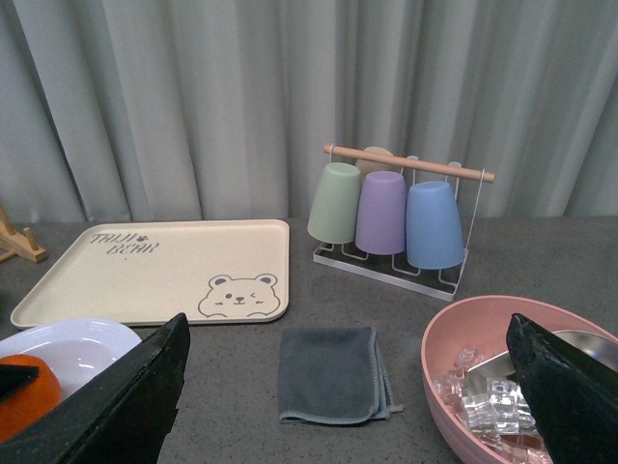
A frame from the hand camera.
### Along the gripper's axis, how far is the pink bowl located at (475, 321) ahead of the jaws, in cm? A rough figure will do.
In the gripper's forward direction, the gap from the tips to the pink bowl located at (475, 321) measures 24 cm.

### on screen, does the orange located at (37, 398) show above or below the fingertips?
In the picture, the orange located at (37, 398) is below the fingertips.

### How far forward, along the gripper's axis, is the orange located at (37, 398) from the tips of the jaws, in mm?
The fingertips would come level with the orange located at (37, 398) after a forward move of 160 mm.

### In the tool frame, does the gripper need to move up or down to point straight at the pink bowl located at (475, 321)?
In gripper coordinates, pointing straight at the pink bowl located at (475, 321) requires the gripper to move down.

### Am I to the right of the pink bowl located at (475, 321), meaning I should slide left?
Nope.

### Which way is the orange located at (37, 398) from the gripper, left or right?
To bring the tool in line with the orange located at (37, 398), nudge it left.

